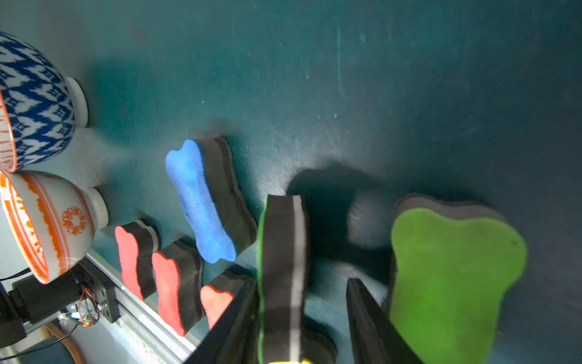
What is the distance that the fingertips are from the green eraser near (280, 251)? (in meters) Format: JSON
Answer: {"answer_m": 0.026}
